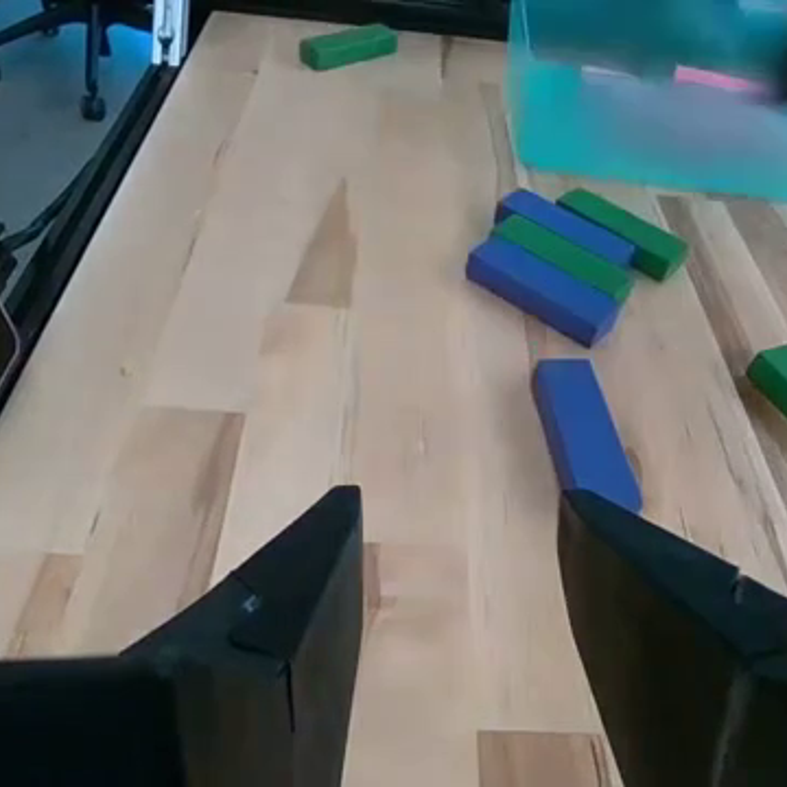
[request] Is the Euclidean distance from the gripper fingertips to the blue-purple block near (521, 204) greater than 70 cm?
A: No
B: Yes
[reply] A: No
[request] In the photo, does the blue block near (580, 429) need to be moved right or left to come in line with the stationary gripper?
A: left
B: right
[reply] A: left
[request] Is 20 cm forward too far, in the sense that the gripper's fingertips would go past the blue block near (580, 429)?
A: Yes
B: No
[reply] A: Yes
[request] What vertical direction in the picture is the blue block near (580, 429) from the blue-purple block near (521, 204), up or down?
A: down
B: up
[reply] A: down
